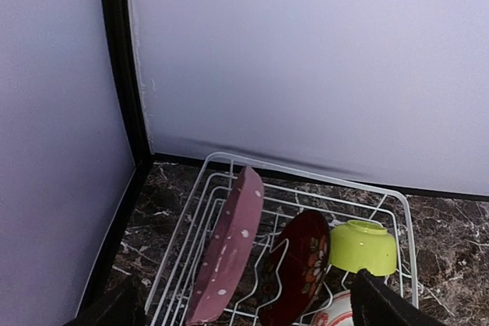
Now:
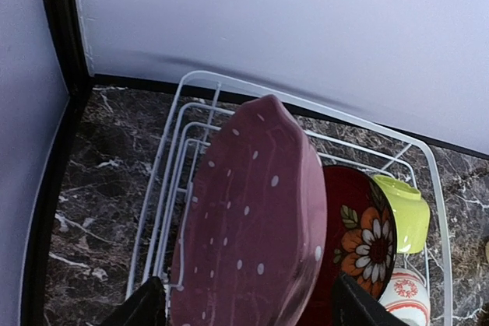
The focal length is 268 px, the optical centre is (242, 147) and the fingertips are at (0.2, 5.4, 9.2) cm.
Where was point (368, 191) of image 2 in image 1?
[322, 224]
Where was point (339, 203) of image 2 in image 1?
[310, 236]
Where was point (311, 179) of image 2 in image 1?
[244, 200]
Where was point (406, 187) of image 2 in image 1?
[376, 227]
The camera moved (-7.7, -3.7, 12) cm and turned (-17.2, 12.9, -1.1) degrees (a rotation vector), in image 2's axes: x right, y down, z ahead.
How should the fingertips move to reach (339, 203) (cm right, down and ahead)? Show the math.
Match in image 1: (310, 236)
Lens distortion: small
Without the rotation = (310, 236) rotated by (17.2, -12.9, 1.1) degrees = (245, 152)
Shift in x = 245 - 339 = -94 px
Pixels from centre = 245 - 242 = 3 px
Depth = (focal length · move right - pixels from centre · move ahead) / shift = (268 · (-7.7) - 3 · 12) / (-94) = (-2063.6 - 36) / (-94) = -2099.6 / (-94) = 22.3 cm
Right of the camera ≈ 8.6 cm
Down from the camera ≈ 4.9 cm
Offset = (right, down, depth) - fingertips = (8.6, 4.9, 22.3) - (0.2, 5.4, 9.2) = (8.4, -0.5, 13.1) cm
Would the fingertips close on that exact spot? no
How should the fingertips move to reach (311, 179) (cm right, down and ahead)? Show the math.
Match in image 1: (244, 200)
Lens distortion: small
Without the rotation = (244, 200) rotated by (17.2, -12.9, 1.1) degrees = (182, 118)
Shift in x = 182 - 311 = -129 px
Pixels from centre = 182 - 242 = -60 px
Depth = (focal length · move right - pixels from centre · move ahead) / shift = (268 · (-7.7) - (-60) · 12) / (-129) = (-2063.6 - (-720)) / (-129) = -1343.6 / (-129) = 10.4 cm
Right of the camera = (x - centre x) · depth / focal length = (311 - 242) · 10.4 / 268 = 2.7 cm
Down from the camera = (y - centre y) · depth / focal length = (179 - 147) · 10.4 / 268 = 1.2 cm
Offset = (right, down, depth) - fingertips = (2.7, 1.2, 10.4) - (0.2, 5.4, 9.2) = (2.5, -4.2, 1.2) cm
Would the fingertips close on that exact spot? no
